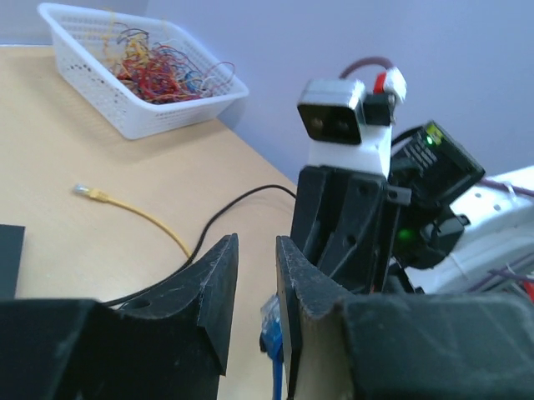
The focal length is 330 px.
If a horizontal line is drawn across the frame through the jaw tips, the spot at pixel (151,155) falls above it.
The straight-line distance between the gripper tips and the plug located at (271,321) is 2.2 inches.
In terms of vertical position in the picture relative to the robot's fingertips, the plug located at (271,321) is further down.
